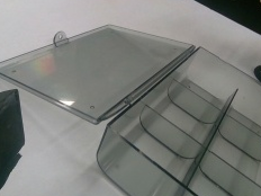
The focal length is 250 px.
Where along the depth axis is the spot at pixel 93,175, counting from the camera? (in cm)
Looks like 17.3 cm.

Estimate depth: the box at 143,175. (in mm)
Maybe 153 mm.

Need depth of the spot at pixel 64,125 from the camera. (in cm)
Its depth is about 19.5 cm.

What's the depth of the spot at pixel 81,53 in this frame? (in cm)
Depth: 27.4 cm.

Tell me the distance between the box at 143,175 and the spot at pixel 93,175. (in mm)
That's roughly 40 mm.

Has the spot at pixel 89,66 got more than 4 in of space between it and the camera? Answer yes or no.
Yes.

